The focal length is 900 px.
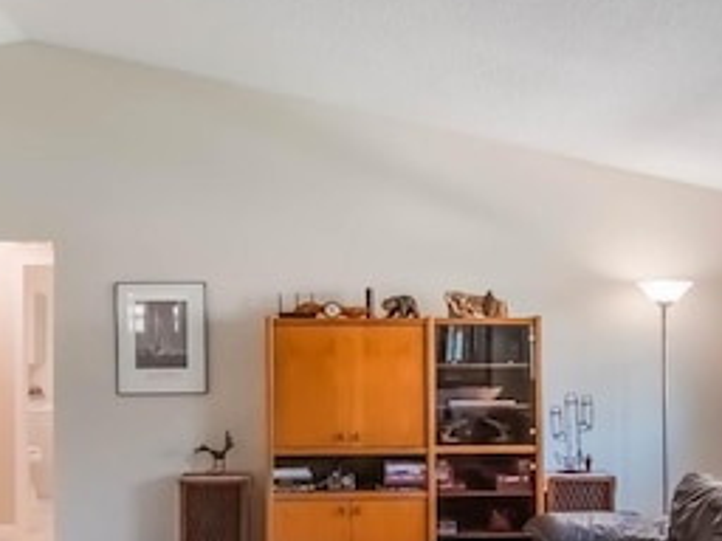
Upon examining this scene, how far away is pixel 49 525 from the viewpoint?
6762 mm

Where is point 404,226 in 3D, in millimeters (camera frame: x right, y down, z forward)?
(272, -265, 5648)

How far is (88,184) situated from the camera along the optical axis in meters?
5.61

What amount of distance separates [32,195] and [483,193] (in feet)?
9.20

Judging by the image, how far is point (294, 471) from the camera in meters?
5.10

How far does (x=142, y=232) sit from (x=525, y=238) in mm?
2400

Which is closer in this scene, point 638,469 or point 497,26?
point 497,26

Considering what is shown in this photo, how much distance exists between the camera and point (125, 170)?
5.62 m

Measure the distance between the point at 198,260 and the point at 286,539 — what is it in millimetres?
1785

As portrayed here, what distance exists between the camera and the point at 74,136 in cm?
563

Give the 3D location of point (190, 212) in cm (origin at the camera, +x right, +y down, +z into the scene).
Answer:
(-106, -35, 562)

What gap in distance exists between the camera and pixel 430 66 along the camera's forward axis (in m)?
4.55

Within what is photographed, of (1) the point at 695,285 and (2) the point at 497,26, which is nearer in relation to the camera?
(2) the point at 497,26

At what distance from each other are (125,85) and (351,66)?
1.64 metres

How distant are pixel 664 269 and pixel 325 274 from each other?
216 centimetres

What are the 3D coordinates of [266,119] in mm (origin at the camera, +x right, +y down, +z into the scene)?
(-589, -929, 5657)

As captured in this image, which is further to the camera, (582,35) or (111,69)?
(111,69)

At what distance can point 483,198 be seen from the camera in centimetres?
569

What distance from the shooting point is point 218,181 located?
5.64 m

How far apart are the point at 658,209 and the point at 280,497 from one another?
9.75 ft

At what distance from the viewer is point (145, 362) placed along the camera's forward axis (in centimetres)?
553
